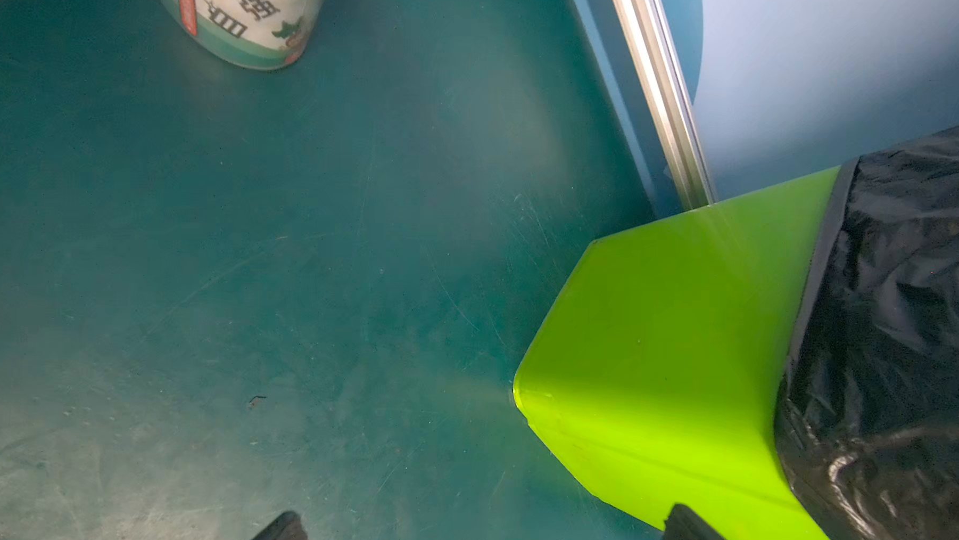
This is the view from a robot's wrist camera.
required fingertip move to reach the jar at (242, 17): left 11.9 cm / up 13.4 cm / forward 16.7 cm
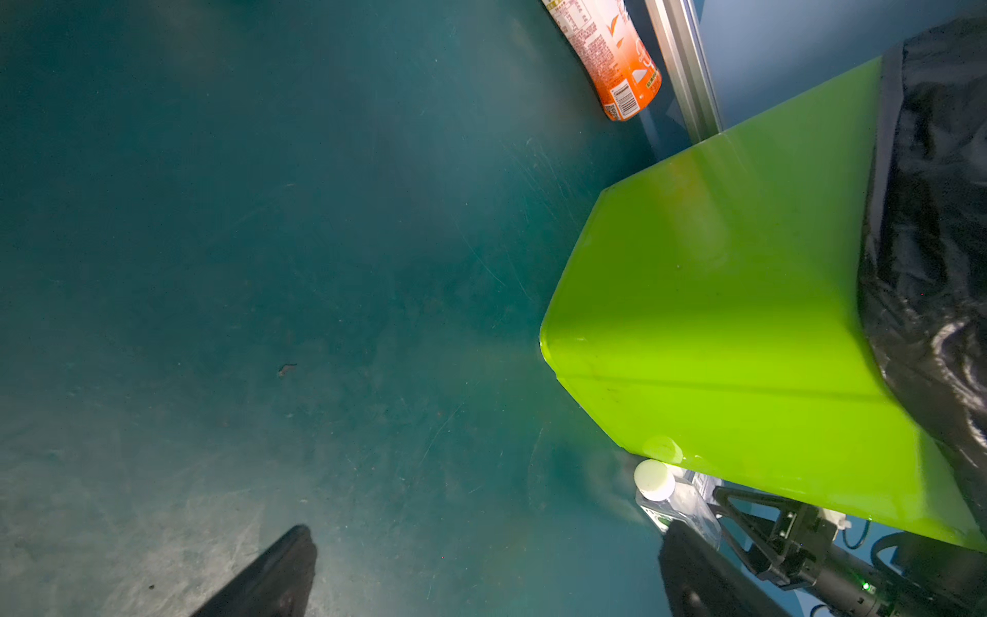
required fingertip move to reach the orange bottle at (608, 58): right 12.8 cm / up 16.7 cm / forward 36.5 cm
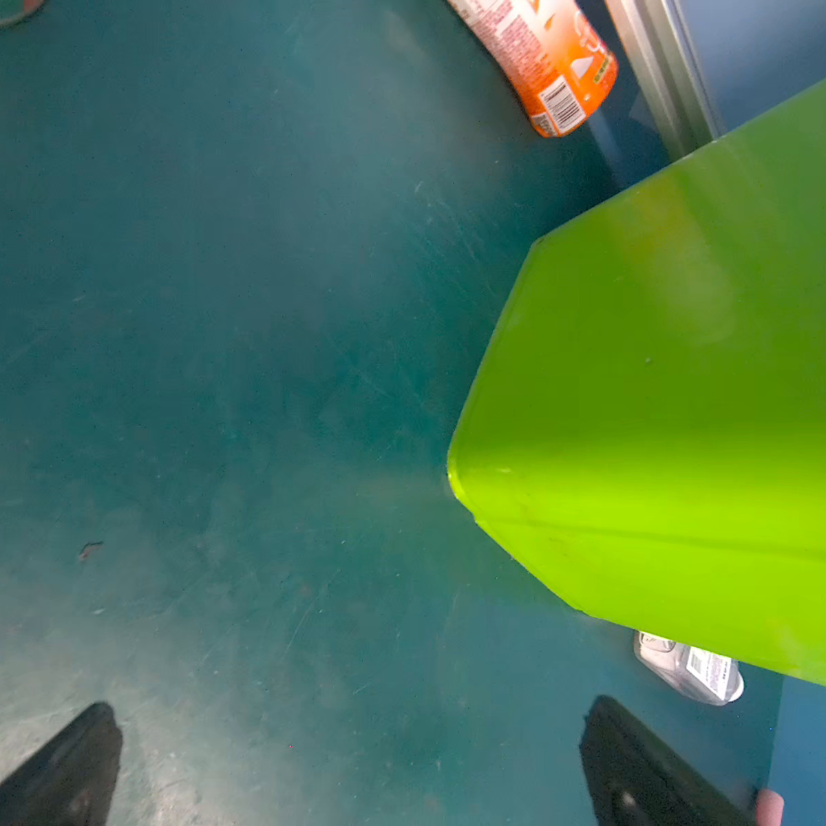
required fingertip move to reach the orange-label bottle at (548, 64): right 14.2 cm / up 16.8 cm / forward 33.3 cm
